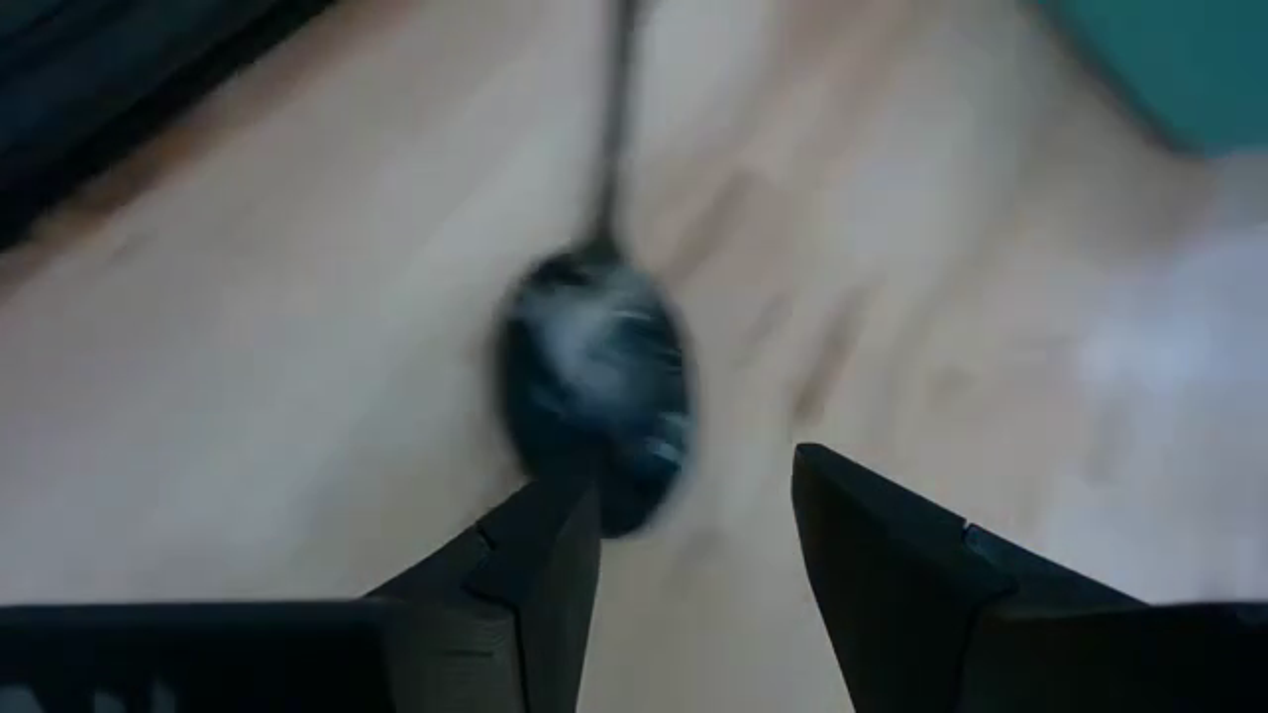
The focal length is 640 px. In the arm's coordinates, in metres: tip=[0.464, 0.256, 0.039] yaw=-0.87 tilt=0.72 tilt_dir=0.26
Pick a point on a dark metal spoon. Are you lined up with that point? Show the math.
Dark metal spoon: pixel (591, 359)
Going straight down, the gripper lands at: (641, 490)
Offset right in the image ≈ -0.012 m
Offset up in the image ≈ 0.027 m
Image right, in the arm's axes = (cos(yaw), sin(yaw)) = (cos(-0.87), sin(-0.87)) = (0.645, -0.764)
Image up, in the arm's axes = (-sin(yaw), cos(yaw)) = (0.764, 0.645)
Move = offset right × image right + offset up × image up = -0.012 × (0.645, -0.764) + 0.027 × (0.764, 0.645) = (0.013, 0.027) m
Goal = tip + move = (0.464, 0.256) + (0.013, 0.027) = (0.477, 0.283) m
Distance to move = √(0.013² + 0.027²) = 0.030 m
Lined up (within 0.02 m)? 0.030 ≥ 0.02, so no
